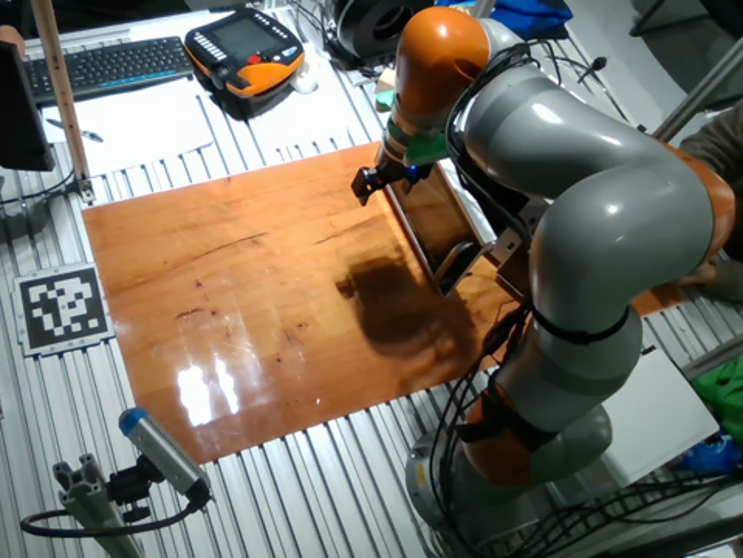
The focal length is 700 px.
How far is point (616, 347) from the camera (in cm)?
79.9
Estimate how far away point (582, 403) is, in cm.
86.6
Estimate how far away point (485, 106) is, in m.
0.870
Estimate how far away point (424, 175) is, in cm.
129.7
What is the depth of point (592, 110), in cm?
81.8
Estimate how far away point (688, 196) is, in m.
0.703
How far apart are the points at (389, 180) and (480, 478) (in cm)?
53.4
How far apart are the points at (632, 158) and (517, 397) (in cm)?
32.8
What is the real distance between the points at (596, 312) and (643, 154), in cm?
18.2
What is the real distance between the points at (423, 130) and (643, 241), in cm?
46.5
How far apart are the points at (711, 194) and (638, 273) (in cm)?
11.1
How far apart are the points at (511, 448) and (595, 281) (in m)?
0.309
